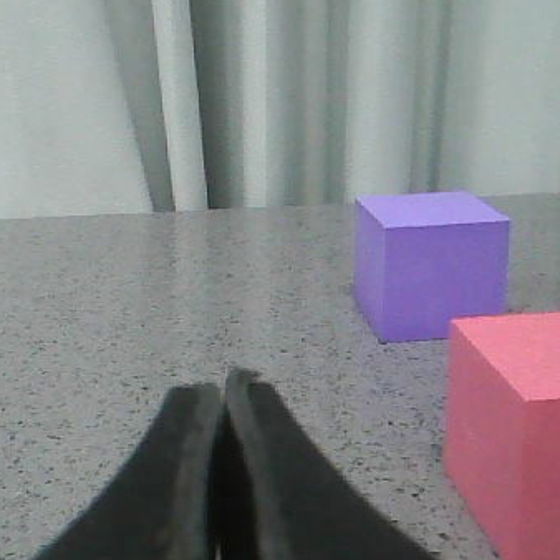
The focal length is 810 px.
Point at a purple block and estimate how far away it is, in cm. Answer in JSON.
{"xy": [433, 251], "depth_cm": 38.8}
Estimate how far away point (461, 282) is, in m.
0.394
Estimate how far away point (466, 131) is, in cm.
67.3
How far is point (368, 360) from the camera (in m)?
0.384
